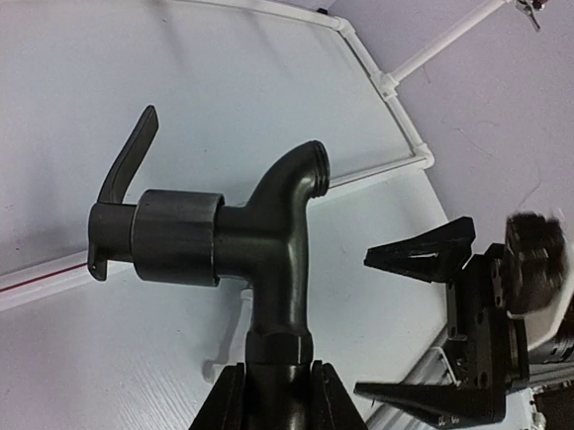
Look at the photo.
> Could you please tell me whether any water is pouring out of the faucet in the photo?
No, none is visible.
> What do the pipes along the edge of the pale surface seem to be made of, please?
Plastic, it seems.
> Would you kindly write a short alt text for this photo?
A black faucet with a lever handle is held upright by a gripper above a pale surface, with another dark gripper at the right.
> Compute the depth of point (62, 409) in camera coordinates. (in centimetres)
About 19.1 cm.
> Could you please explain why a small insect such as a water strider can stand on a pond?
Surface tension makes the top of the water act like a stretchy skin that can support the insect's light weight.
